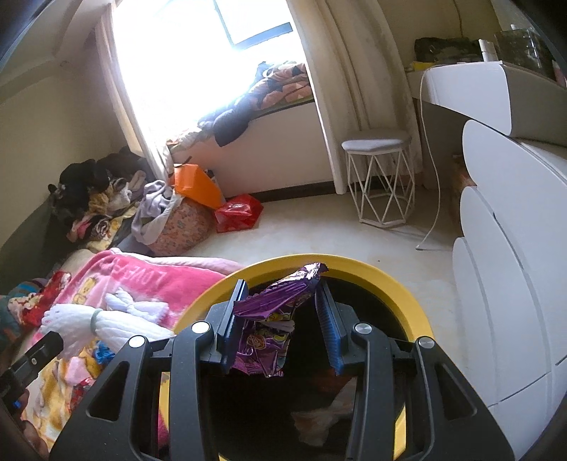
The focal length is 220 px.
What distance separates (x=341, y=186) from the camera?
114.3cm

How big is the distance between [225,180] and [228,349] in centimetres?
173.6

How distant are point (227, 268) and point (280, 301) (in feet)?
0.959

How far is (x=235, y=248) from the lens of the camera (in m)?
1.343

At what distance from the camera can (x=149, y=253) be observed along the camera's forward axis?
4.856ft

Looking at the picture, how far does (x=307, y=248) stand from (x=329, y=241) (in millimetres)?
121

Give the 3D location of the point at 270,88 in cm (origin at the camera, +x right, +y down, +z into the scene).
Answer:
(-6.9, -90.3, 114.4)

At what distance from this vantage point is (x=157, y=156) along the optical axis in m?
1.588

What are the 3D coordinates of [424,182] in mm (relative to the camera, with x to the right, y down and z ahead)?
(883, -312, 1109)

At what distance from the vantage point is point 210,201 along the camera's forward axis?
1.555 m

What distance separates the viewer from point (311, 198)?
1536 millimetres

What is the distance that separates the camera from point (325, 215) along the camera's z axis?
4.300ft

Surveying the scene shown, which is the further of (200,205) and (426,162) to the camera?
(200,205)

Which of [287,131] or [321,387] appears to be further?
[287,131]

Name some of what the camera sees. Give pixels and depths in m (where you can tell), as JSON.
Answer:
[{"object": "purple foil wrapper", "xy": [273, 312]}, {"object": "yellow-rimmed black trash bin", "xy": [386, 280], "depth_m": 0.206}, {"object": "white wire stool", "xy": [383, 181]}, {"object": "white foam fruit net", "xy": [106, 326]}]

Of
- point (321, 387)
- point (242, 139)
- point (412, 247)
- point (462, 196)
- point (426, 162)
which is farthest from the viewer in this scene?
point (242, 139)

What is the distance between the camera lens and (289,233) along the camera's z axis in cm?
128.9

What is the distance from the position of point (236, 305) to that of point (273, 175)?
1.521 m
